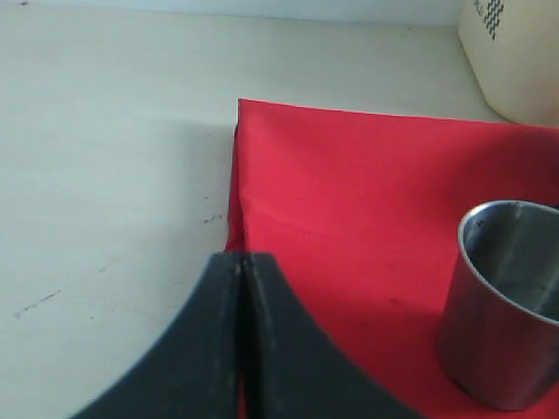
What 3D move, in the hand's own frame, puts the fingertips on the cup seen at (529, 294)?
right: 0.153 meters / down: 0.107 meters / forward: 0.151 meters
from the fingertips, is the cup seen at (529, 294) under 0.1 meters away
nope
